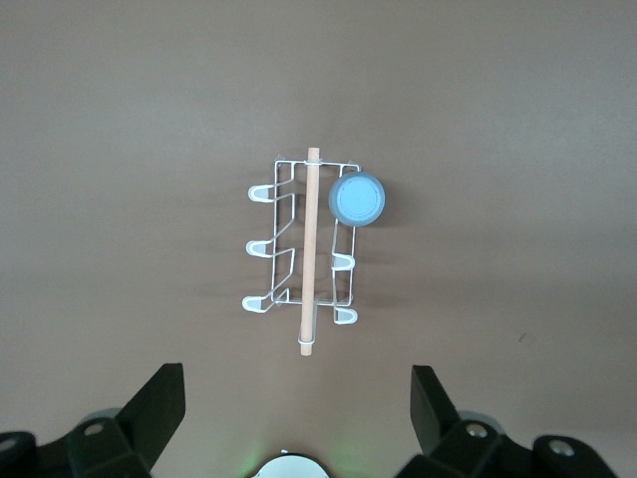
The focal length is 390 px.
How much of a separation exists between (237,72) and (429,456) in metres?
0.60

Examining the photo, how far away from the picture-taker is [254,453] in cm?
70.7

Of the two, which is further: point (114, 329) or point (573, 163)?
point (114, 329)

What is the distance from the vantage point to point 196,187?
2.029ft

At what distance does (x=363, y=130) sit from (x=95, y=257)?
0.49 metres

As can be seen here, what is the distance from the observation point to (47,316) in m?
0.67

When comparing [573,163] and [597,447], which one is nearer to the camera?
[573,163]

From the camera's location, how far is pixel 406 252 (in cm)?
62.9

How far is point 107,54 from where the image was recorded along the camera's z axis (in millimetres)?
583

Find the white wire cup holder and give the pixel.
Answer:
[311, 250]

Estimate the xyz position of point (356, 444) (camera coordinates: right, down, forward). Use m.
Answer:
(0.064, 0.366, 0.698)

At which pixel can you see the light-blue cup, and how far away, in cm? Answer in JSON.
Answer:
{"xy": [355, 198], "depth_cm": 45.4}

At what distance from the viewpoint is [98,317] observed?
664mm

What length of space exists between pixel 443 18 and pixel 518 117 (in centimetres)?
18.5

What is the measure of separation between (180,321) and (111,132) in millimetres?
326

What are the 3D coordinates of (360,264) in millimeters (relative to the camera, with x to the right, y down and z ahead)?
(64, 35, 635)

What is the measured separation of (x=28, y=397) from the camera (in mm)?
696

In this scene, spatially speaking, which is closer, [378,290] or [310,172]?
[310,172]

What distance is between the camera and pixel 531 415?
26.70 inches
